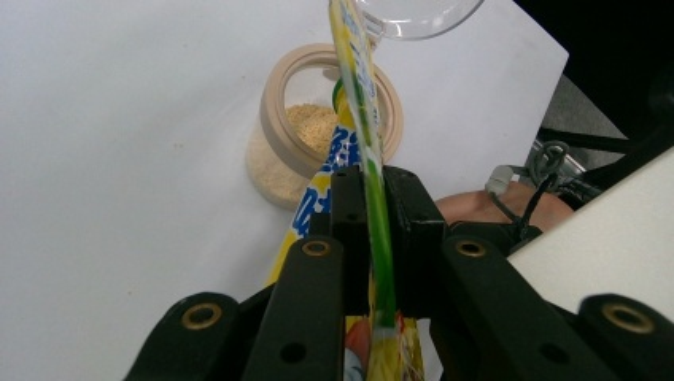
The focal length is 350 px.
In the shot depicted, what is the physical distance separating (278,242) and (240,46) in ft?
0.527

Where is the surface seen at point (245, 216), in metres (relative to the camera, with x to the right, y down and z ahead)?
(-0.065, 0.018, 0.246)

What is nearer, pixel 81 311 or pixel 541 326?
pixel 541 326

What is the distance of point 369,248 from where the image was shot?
8.2 centimetres

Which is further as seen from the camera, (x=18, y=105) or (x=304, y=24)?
(x=304, y=24)

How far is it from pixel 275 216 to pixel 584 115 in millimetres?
1582

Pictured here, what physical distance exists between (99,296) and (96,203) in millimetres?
57

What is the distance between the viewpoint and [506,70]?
0.378 metres

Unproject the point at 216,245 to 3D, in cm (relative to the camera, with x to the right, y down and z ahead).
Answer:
(-8.2, 3.7, 23.4)

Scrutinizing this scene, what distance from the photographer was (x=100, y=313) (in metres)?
0.202

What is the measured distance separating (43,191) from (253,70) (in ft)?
0.534

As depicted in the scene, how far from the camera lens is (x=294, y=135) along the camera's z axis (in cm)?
17.3

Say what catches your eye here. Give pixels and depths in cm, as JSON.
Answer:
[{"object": "jar", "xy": [318, 129], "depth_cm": 23.6}]

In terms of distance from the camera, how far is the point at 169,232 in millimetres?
226

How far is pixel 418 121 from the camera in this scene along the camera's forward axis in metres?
0.321

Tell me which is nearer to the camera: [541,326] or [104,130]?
[541,326]

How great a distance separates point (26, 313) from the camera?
190mm

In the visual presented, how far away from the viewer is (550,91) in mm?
394
